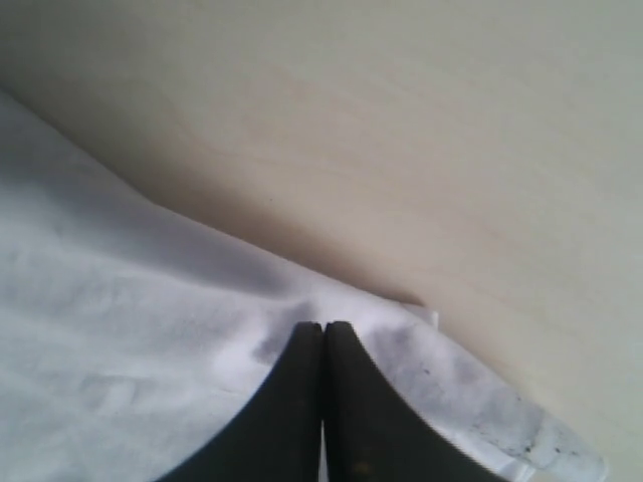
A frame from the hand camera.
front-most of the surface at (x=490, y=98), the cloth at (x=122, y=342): The surface at (x=490, y=98)
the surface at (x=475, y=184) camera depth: 157 millimetres
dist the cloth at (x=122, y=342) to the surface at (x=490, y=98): 146 millimetres
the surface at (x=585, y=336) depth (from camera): 164 millimetres
